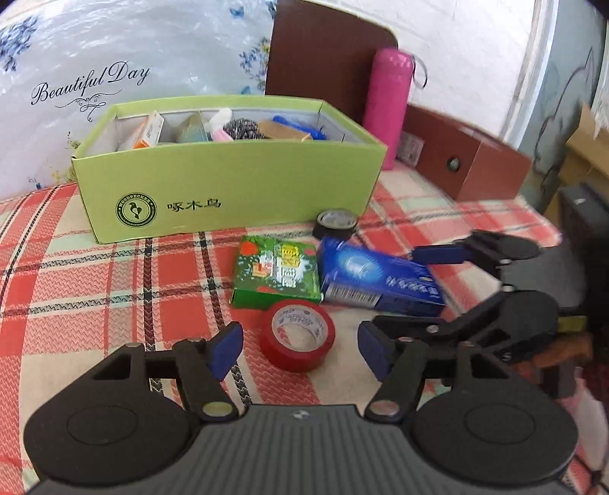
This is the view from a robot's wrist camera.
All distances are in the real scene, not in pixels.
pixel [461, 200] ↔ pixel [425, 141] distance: 0.117 metres
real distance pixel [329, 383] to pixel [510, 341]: 0.114 metres
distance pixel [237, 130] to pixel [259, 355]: 0.203 metres
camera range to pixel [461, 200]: 0.404 metres
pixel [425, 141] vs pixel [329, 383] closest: pixel [329, 383]
